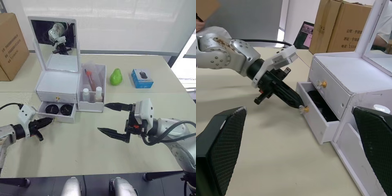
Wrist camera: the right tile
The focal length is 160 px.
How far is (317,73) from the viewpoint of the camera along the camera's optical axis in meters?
0.344

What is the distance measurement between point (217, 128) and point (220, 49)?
0.887ft

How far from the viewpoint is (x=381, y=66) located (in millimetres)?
336

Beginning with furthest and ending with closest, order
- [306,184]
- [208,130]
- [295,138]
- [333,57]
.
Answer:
1. [333,57]
2. [295,138]
3. [306,184]
4. [208,130]

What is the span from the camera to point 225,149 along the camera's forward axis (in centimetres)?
6.9

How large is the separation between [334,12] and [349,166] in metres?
0.529

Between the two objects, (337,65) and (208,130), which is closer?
(208,130)

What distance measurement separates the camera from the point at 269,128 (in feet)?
1.031

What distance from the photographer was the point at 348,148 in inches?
10.60

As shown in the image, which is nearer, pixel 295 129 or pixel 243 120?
pixel 243 120

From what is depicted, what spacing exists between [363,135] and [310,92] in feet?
0.915

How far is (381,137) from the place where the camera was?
77mm

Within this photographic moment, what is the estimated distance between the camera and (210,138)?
61 millimetres

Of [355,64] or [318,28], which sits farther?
[318,28]

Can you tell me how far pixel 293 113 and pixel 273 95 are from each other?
0.076 meters

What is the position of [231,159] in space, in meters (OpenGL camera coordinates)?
(-0.030, -0.030, -0.076)

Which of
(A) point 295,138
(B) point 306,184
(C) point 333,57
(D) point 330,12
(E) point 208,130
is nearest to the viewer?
(E) point 208,130

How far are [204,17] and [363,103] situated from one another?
35.57 inches

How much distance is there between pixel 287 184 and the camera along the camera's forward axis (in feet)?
0.764

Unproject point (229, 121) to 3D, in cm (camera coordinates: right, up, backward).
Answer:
(-3.0, -1.1, -7.3)

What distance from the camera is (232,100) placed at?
0.362 meters

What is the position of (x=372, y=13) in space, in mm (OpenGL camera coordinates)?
(166, 179, -343)

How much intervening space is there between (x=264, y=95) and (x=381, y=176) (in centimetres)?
27.0
